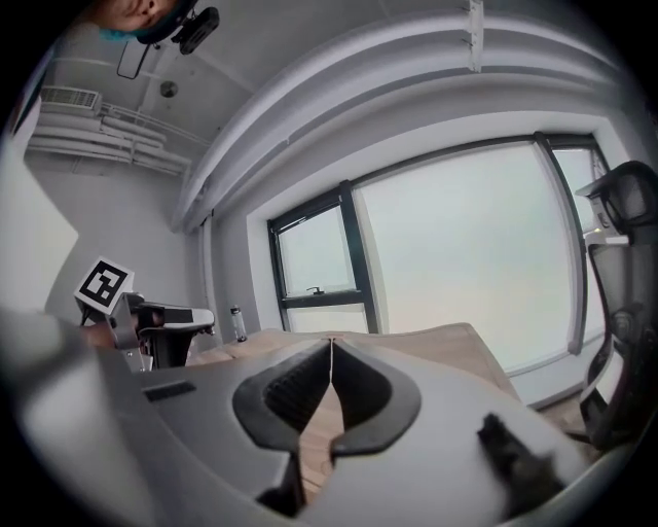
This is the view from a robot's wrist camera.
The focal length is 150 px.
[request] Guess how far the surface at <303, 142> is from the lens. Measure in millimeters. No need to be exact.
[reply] Roughly 944 mm
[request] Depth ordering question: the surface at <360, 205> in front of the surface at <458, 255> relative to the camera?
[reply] No
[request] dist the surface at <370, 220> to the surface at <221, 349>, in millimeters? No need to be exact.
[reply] Roughly 1371 mm
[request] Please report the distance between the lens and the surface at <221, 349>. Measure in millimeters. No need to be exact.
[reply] Roughly 787 mm
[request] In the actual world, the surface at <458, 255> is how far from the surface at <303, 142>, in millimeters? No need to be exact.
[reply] Roughly 1315 mm
